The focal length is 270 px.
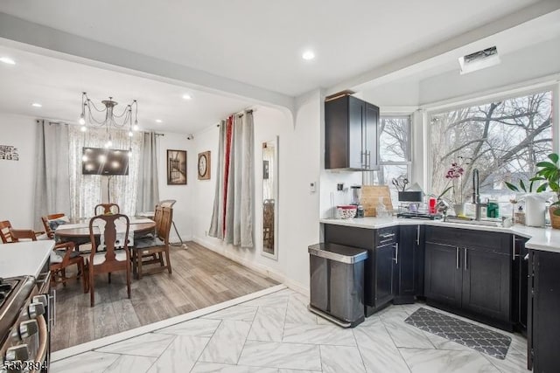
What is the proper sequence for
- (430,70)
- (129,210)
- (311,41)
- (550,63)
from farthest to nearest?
(129,210)
(430,70)
(550,63)
(311,41)

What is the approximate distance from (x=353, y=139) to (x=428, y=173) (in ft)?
4.35

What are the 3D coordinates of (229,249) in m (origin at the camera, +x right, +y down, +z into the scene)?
(-0.90, 1.13, 4.80)

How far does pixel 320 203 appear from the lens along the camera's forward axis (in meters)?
3.09

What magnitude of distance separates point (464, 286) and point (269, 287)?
2116 millimetres

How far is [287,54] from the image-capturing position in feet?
7.74

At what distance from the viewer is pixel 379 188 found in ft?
11.3

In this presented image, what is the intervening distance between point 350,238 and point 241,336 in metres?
1.43

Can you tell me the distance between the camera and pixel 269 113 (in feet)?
12.8

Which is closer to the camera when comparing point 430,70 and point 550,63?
point 550,63

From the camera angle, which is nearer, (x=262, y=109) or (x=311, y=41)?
(x=311, y=41)

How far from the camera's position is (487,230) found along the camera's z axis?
2424 mm

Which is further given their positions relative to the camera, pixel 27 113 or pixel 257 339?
pixel 27 113

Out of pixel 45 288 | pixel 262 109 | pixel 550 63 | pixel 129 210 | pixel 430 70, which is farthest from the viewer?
pixel 129 210

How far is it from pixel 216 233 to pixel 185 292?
64.2 inches

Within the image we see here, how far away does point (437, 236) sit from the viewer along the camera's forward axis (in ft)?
9.12

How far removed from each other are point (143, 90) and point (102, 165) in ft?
8.08

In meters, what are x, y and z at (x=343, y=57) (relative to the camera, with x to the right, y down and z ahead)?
(0.57, -1.17, 2.42)

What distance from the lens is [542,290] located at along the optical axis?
1.74m

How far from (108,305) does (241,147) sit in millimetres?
2720

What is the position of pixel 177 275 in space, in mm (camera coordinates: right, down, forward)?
(-1497, 1299, 3893)

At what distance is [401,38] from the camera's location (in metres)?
2.12

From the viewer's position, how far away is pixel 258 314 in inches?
107
